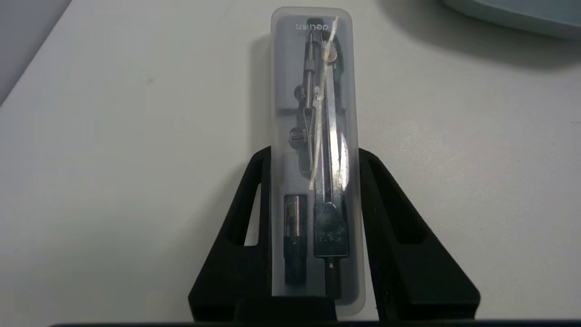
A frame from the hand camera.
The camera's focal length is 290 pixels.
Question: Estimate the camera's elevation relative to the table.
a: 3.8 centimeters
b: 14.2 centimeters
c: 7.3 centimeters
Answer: b

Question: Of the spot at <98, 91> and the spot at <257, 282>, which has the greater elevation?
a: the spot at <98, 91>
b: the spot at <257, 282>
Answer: b

